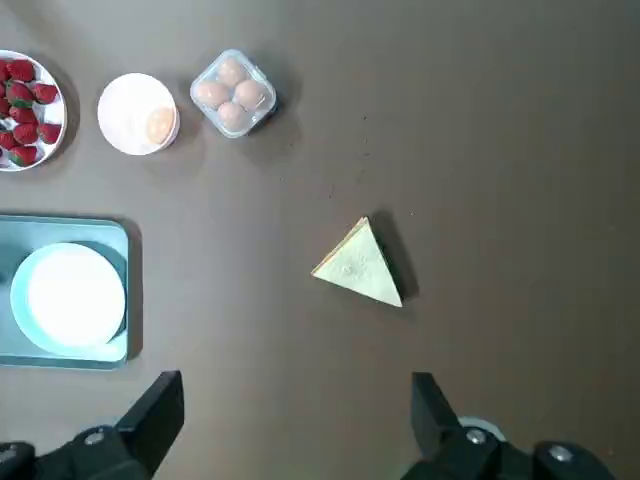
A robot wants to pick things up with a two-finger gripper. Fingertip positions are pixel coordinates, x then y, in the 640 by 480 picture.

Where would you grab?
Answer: [[348, 291], [387, 250]]

